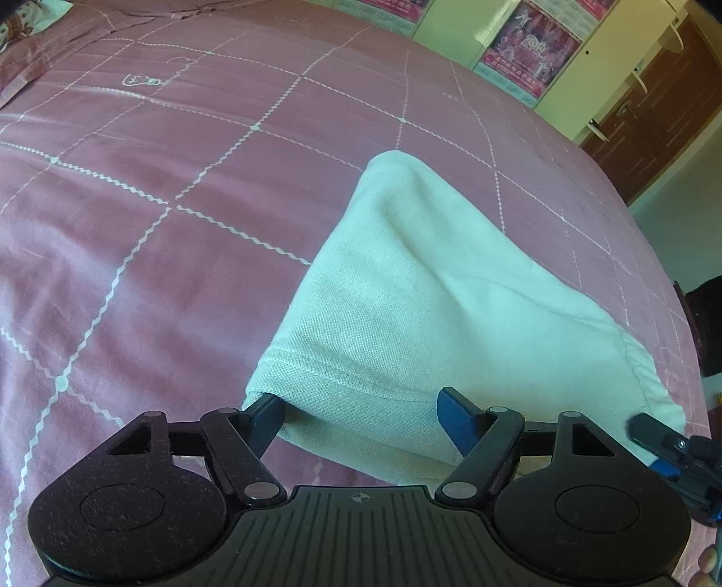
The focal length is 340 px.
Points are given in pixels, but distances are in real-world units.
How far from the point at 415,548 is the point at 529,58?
1.921 m

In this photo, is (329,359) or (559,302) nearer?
(329,359)

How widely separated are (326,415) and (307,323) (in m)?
0.041

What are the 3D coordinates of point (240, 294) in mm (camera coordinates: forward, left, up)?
(195, 73, 12)

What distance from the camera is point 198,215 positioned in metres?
0.212

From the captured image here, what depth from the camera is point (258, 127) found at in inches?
11.52

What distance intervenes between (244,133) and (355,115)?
151mm

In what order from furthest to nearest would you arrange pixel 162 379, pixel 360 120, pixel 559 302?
pixel 360 120
pixel 559 302
pixel 162 379

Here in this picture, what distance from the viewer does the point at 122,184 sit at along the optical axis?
7.80 inches

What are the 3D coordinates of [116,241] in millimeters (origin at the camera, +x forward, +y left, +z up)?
(175, 160, 47)

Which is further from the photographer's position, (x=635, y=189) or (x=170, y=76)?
(x=635, y=189)

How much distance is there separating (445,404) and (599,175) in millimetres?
1250

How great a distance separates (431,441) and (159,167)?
0.897 feet

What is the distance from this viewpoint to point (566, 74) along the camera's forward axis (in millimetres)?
1180

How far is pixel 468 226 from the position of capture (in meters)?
0.267

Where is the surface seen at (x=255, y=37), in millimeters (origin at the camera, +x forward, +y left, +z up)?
(410, 180, 467)

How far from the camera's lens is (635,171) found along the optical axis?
1.880 m

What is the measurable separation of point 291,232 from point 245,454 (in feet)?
0.620

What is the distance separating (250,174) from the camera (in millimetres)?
255

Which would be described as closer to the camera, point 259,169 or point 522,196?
point 259,169

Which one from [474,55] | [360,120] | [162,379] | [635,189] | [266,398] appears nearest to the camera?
[266,398]

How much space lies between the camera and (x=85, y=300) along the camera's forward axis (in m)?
0.150

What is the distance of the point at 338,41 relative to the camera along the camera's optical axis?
55.9 cm
